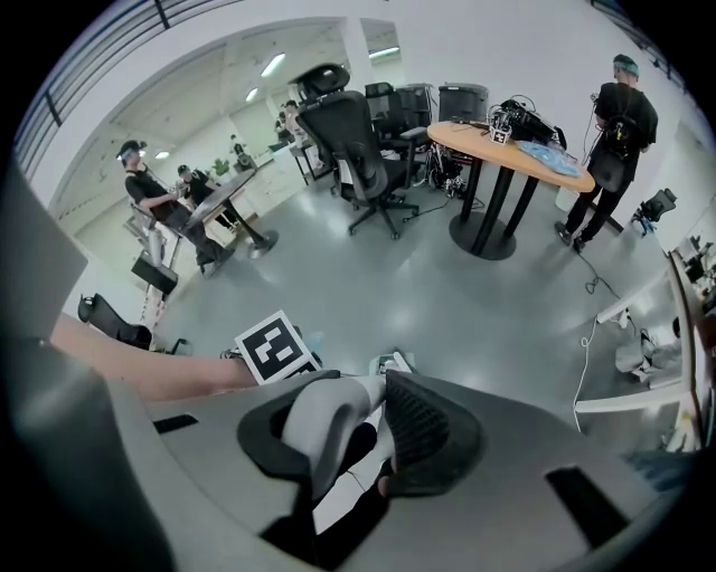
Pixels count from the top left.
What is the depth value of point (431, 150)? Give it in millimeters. Around 1423mm
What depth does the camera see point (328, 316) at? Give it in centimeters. Around 113.7cm
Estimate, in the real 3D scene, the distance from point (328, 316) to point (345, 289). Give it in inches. Around 9.0in
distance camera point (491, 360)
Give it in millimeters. Around 780mm
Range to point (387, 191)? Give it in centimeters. Around 103.7cm
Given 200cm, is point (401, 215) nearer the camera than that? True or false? True
